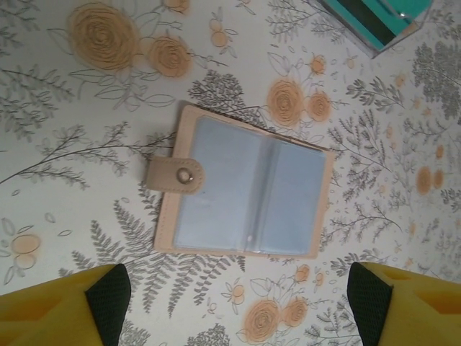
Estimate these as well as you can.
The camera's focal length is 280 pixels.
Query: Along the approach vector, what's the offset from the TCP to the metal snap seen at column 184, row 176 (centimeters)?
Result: 8.3
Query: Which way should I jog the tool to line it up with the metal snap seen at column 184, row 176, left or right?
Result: left
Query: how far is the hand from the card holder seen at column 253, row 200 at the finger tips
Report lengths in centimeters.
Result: 13.3
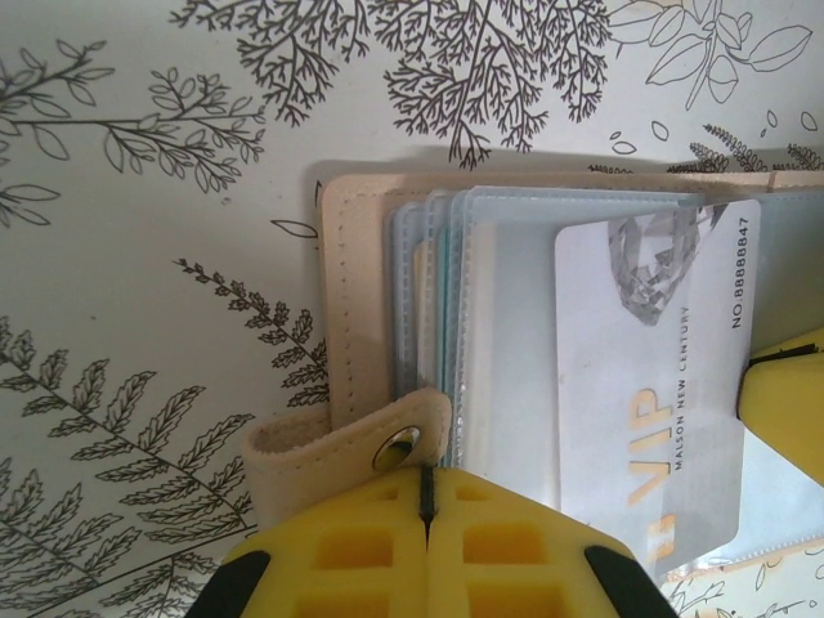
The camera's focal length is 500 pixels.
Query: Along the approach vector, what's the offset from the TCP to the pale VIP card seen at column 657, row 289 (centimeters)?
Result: 2.4
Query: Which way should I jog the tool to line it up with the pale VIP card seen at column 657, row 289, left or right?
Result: right
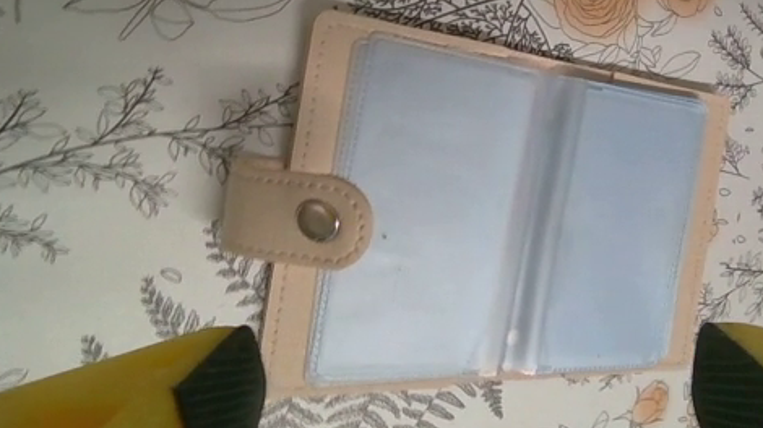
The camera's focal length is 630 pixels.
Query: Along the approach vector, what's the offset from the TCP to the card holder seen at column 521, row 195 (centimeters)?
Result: 9.6
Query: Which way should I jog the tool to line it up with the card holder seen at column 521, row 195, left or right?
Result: right
